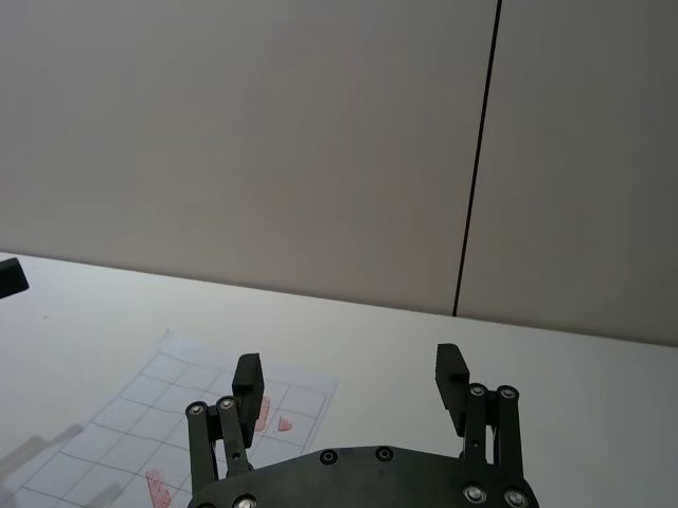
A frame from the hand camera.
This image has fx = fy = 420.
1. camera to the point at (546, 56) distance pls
Roughly 405 mm from the viewpoint.
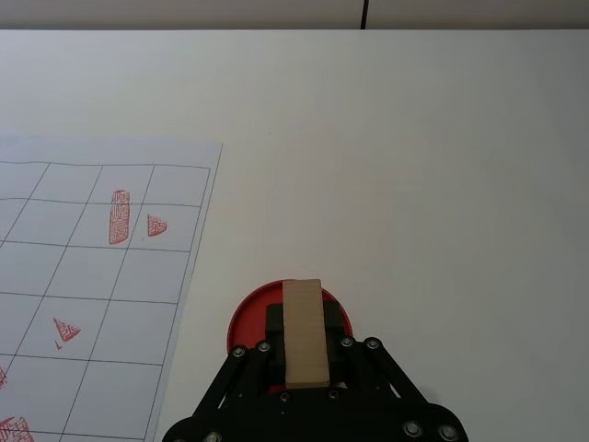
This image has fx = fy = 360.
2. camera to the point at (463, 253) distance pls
Roughly 231 mm from the viewpoint.
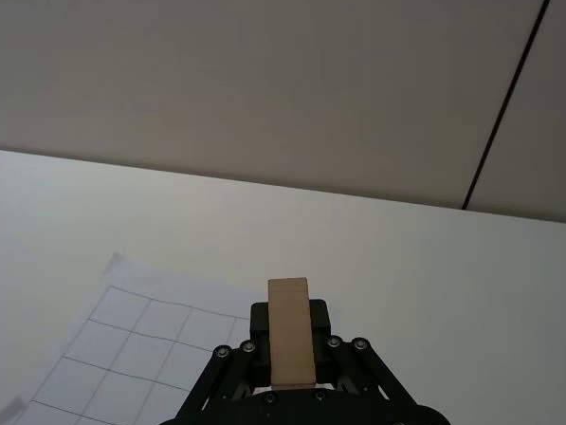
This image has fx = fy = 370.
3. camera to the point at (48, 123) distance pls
Roughly 452 mm from the viewpoint.
